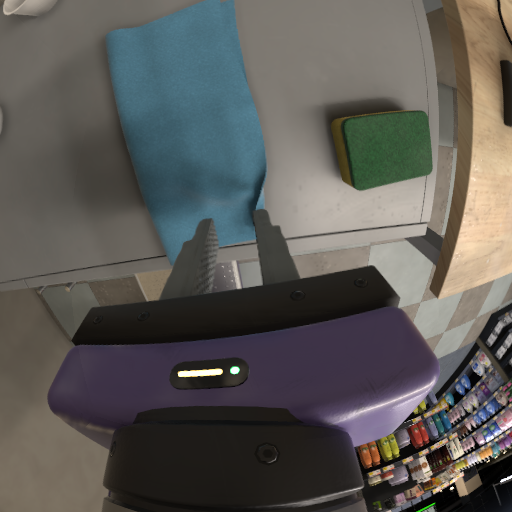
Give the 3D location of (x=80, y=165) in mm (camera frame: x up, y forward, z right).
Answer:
(93, 185, -181)

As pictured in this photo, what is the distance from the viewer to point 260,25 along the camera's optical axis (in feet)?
0.448

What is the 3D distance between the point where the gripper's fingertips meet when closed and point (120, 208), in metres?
0.129

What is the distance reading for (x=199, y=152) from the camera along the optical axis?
0.631 ft

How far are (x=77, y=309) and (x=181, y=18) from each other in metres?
1.909

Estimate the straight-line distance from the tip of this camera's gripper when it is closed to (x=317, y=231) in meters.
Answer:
0.098

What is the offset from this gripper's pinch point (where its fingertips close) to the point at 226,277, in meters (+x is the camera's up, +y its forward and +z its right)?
(-0.122, 0.911, -0.121)

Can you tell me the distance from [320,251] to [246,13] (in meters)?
1.218

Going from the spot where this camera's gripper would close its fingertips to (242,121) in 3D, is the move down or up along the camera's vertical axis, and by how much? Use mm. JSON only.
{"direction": "up", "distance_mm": 94}

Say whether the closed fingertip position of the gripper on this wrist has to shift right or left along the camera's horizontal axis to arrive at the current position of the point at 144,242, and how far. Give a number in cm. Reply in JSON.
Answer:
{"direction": "left", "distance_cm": 10.3}

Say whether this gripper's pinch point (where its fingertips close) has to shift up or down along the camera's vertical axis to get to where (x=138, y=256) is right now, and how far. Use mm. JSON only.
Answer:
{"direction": "down", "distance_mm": 22}

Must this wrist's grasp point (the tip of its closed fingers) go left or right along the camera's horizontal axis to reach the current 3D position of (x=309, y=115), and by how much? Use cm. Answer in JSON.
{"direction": "right", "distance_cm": 6.4}

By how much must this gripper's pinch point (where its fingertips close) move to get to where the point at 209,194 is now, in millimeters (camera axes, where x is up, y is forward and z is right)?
(33, 19, -25)

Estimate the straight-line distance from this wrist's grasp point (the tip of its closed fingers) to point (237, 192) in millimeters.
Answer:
41

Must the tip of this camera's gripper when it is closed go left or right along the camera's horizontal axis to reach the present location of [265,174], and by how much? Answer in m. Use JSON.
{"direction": "right", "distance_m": 0.025}

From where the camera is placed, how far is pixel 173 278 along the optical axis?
109 mm

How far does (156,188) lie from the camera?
195 millimetres

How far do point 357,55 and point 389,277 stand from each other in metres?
1.528

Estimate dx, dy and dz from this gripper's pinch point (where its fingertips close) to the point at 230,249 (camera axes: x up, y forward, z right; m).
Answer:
(-0.015, 0.063, -0.011)

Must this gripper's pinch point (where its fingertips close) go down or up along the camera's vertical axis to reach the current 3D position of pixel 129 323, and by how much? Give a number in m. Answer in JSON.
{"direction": "down", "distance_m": 0.044}
